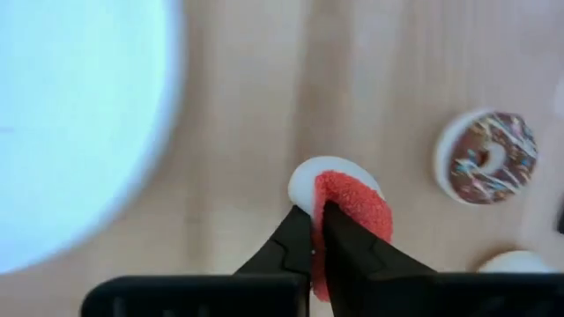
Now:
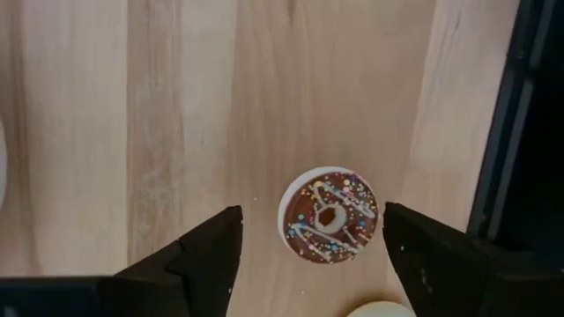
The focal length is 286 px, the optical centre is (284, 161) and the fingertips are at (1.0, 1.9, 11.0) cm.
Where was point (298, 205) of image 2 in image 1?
[468, 141]
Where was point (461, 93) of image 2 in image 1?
out of view
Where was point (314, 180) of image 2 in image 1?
[482, 117]
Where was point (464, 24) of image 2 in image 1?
out of view
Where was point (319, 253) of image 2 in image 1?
[483, 190]
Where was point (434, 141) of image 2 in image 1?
out of view
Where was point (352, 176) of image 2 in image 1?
[518, 115]
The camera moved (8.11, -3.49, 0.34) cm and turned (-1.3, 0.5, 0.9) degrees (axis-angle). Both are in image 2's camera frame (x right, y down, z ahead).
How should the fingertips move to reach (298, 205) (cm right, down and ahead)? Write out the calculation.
Same point in image 1: (468, 141)
Lens distortion: small
Without the rotation = (468, 141) rotated by (1.3, -0.5, -0.9) degrees = (464, 132)
Disparity in x = 464 - 298 = 166 px
Pixels from centre = 464 - 284 = 180 px
Depth = (focal length * move right - pixels from centre * move ahead) / disparity = (286 * 8.11 - 180 * 0.34) / 166 = (2319.46 - 61.2) / 166 = 2258.26 / 166 = 13.6 cm
Right of the camera = (x - centre x) * depth / focal length = (298 - 284) * 13.6 / 286 = 0.7 cm
Down from the camera = (y - centre y) * depth / focal length = (205 - 161) * 13.6 / 286 = 2.1 cm
From the fingertips = (right, down, depth) - fingertips = (0.7, 2.1, 13.6) - (1.0, 1.9, 11.0) = (-0.3, 0.2, 2.6) cm
Between the fingers? no
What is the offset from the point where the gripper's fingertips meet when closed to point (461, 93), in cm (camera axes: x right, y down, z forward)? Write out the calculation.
Same point in image 1: out of view, so can't triangulate
Depth by eye ≈ 15.2 cm
Right of the camera = (x - centre x) * depth / focal length = (461 - 284) * 15.2 / 286 = 9.4 cm
Down from the camera = (y - centre y) * depth / focal length = (93 - 161) * 15.2 / 286 = -3.6 cm
From the fingertips = (right, down, depth) - fingertips = (9.4, -3.6, 15.2) - (1.0, 1.9, 11.0) = (8.4, -5.5, 4.2) cm
Between the fingers? no
